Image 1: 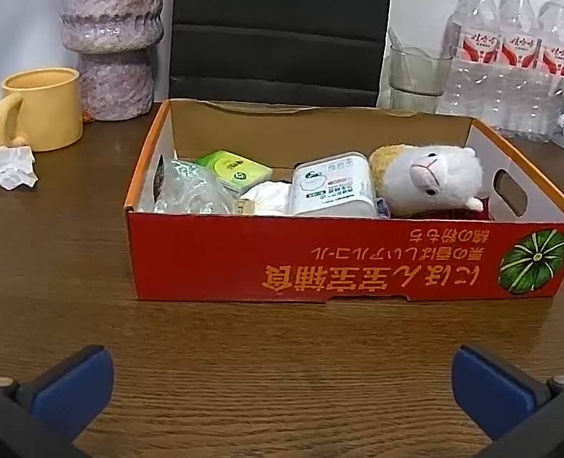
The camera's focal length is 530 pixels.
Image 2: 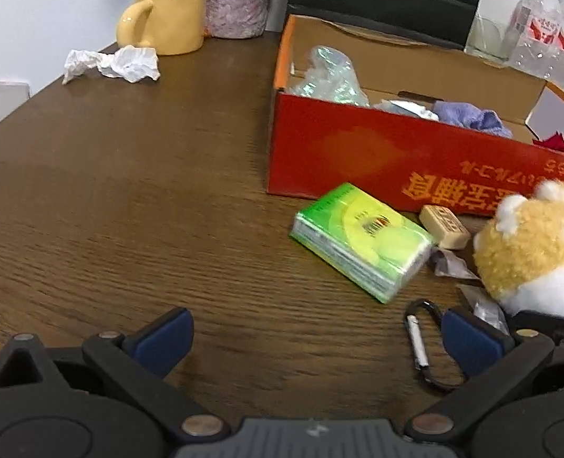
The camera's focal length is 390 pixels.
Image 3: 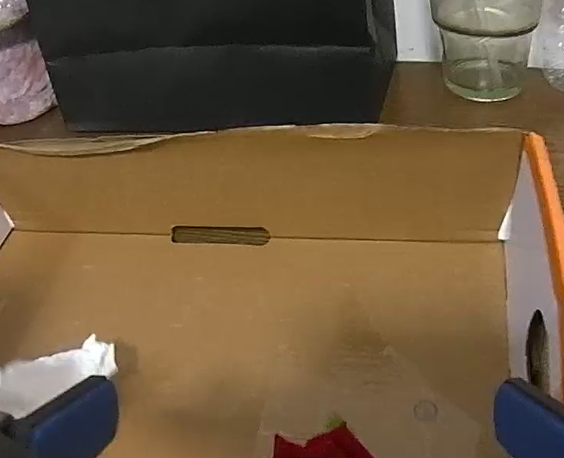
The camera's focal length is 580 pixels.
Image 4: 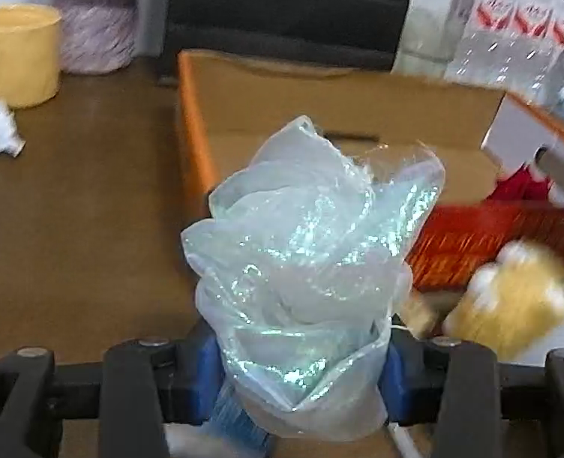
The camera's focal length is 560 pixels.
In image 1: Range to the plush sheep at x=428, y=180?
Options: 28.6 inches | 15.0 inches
15.0 inches
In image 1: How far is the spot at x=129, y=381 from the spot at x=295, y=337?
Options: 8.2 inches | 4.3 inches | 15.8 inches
4.3 inches
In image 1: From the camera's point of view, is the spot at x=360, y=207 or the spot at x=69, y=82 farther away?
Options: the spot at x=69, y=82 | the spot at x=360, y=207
the spot at x=69, y=82
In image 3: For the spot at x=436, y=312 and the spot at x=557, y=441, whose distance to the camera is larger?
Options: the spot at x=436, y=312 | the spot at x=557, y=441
the spot at x=436, y=312
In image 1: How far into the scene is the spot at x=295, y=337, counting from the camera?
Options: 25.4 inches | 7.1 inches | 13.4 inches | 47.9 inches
13.4 inches
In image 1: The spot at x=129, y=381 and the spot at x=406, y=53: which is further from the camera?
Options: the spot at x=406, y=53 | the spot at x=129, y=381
the spot at x=406, y=53
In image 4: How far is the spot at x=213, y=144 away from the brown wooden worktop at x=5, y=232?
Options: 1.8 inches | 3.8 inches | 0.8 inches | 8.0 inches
8.0 inches
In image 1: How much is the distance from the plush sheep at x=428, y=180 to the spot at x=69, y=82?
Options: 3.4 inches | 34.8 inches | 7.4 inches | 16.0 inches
16.0 inches
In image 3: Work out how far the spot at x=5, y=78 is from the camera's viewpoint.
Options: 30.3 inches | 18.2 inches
18.2 inches
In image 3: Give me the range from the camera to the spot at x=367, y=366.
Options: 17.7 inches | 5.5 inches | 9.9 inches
9.9 inches
